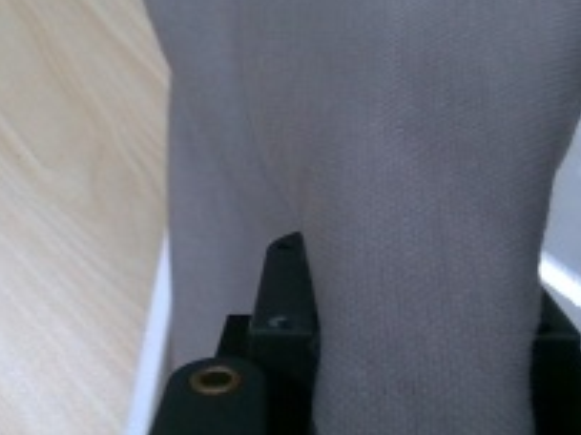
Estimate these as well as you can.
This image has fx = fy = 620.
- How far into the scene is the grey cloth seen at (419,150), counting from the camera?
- about 78 millimeters
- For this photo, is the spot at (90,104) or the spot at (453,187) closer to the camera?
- the spot at (453,187)
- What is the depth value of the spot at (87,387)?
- about 233 millimeters
